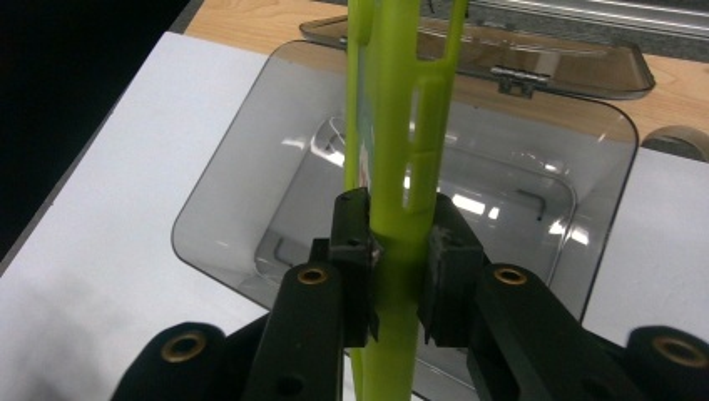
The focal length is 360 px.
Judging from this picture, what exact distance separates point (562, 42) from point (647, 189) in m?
0.154

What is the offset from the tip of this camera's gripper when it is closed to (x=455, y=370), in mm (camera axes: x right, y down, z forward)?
(61, 110, 136)

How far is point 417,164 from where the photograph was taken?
0.075m

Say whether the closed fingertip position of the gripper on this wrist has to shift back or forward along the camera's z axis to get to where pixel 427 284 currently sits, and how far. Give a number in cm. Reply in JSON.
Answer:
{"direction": "back", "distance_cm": 2.9}

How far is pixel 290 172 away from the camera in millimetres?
334

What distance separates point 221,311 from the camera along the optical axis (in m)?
0.313

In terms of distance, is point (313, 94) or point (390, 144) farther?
point (313, 94)

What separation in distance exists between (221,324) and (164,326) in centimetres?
5.9

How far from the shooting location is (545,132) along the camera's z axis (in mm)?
287

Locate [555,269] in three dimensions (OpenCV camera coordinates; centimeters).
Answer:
(14.1, 4.9, 25.3)

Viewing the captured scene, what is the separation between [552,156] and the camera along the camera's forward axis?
0.279 meters

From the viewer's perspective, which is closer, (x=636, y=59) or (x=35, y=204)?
(x=636, y=59)

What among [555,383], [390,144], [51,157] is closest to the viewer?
[555,383]

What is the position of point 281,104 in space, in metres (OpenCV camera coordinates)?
(-0.057, -0.075, 0.286)

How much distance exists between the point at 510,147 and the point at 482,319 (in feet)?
0.817

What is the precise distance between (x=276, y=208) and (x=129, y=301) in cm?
16.9

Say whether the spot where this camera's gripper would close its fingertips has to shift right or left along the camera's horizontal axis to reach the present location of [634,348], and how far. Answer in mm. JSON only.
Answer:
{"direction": "right", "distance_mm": 36}

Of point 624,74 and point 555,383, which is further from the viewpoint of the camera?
point 624,74

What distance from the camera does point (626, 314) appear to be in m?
0.235

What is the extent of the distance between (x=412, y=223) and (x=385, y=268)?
1.3cm

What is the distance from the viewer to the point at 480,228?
0.277 metres

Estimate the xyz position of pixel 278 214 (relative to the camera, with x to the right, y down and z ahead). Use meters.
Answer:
(-0.068, 0.013, 0.328)

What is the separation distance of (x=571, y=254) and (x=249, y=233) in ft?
0.837

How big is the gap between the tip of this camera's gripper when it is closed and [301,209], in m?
0.218

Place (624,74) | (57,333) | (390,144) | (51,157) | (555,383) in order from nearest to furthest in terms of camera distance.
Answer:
(555,383), (390,144), (624,74), (57,333), (51,157)

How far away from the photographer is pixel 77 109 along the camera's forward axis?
113.2 cm

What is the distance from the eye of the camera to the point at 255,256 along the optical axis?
0.321 m
